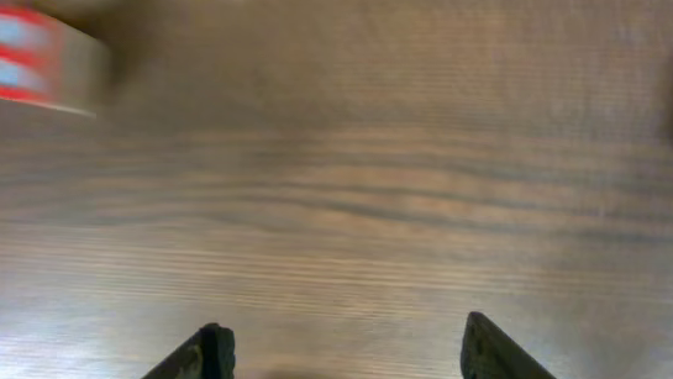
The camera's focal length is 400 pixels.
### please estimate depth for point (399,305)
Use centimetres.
Approx. 17 cm

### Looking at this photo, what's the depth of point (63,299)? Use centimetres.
Approx. 18 cm

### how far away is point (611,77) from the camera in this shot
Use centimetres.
Approx. 16 cm

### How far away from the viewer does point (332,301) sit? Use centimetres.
Approx. 17 cm

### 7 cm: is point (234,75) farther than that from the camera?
Yes

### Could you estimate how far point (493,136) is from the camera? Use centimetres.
Approx. 16 cm

